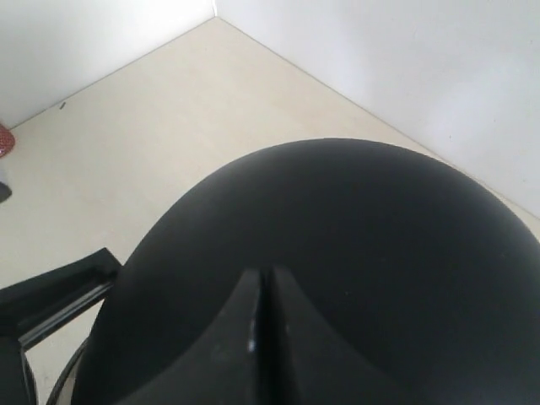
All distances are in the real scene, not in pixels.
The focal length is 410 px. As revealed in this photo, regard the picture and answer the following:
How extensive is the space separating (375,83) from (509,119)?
206 millimetres

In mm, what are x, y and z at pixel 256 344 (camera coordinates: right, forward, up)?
(-2, 79, -30)

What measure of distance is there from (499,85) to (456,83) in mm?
56

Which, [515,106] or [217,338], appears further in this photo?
[515,106]

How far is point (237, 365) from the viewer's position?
7.0cm

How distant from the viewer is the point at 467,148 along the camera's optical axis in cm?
58.9

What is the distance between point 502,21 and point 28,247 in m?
0.677

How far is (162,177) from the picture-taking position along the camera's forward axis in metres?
0.674

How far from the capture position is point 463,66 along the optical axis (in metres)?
0.512

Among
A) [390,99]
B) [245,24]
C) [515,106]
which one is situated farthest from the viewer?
[245,24]

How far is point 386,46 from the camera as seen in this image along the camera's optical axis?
1.925ft

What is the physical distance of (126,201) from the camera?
65.2 cm

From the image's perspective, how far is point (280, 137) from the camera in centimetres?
70.0

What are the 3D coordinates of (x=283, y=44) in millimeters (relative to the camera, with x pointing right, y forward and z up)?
(28, 777, 263)

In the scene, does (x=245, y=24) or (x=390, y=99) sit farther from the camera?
(x=245, y=24)

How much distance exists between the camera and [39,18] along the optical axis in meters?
0.706

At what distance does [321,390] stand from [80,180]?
2.308 feet

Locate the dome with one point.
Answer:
[337, 212]
